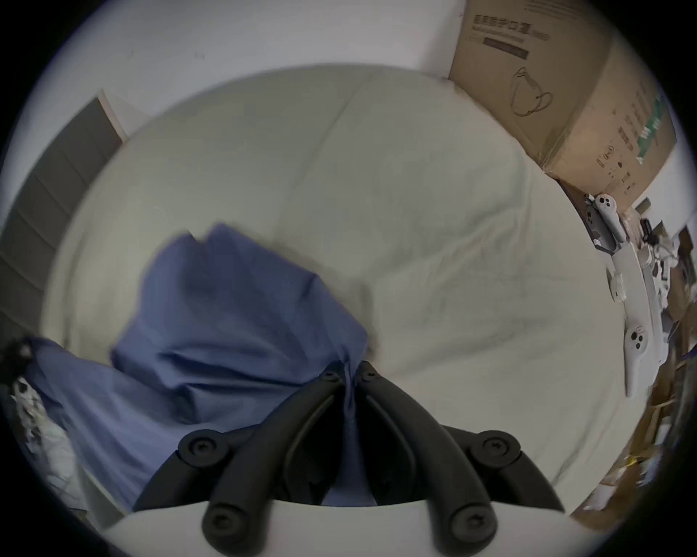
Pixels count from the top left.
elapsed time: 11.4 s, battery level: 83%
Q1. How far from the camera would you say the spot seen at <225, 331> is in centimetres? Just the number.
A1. 11.6

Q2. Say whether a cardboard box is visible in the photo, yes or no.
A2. Yes, a cardboard box is visible

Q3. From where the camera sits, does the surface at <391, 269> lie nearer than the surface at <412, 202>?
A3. yep

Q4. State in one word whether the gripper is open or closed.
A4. Closed

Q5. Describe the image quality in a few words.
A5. Slightly soft, with dark fisheye corners

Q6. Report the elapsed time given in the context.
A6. 11.4 s

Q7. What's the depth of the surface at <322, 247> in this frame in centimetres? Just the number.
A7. 15.2

